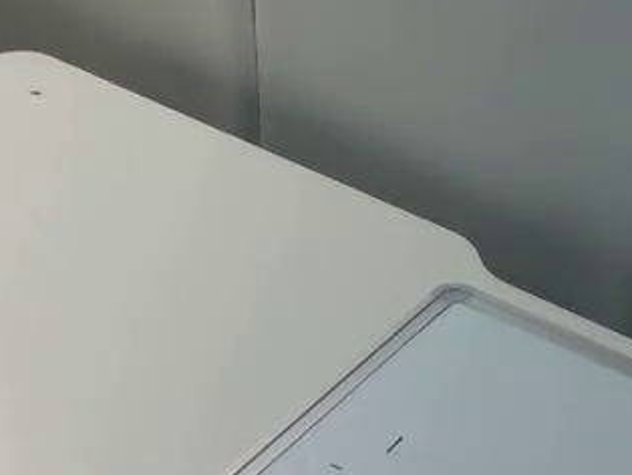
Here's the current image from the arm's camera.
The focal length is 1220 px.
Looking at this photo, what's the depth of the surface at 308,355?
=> Maybe 788 mm.
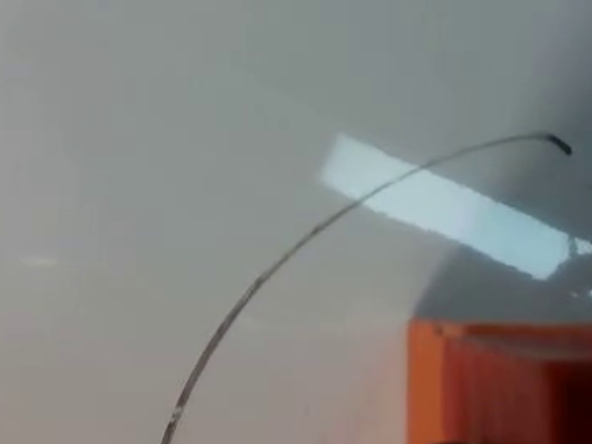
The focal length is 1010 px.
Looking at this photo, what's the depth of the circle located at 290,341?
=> Maybe 200 mm.
